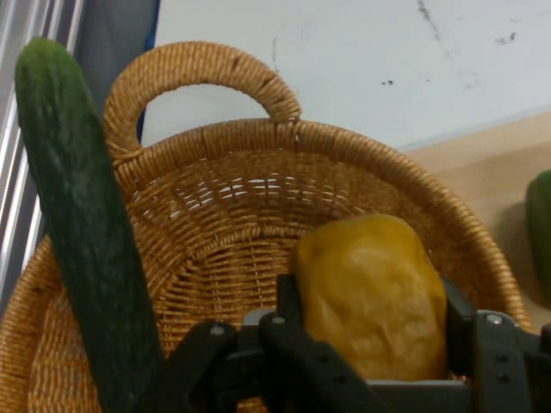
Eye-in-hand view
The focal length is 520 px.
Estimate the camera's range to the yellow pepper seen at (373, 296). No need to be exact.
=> Roughly 15 centimetres from the viewpoint.
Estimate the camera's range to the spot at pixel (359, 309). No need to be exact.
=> Roughly 15 centimetres from the viewpoint.
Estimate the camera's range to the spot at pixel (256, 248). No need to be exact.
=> Roughly 34 centimetres from the viewpoint.
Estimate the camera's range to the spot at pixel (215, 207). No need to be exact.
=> Roughly 34 centimetres from the viewpoint.
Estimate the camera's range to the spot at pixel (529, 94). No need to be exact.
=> Roughly 34 centimetres from the viewpoint.
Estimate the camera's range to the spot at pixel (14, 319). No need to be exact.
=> Roughly 28 centimetres from the viewpoint.
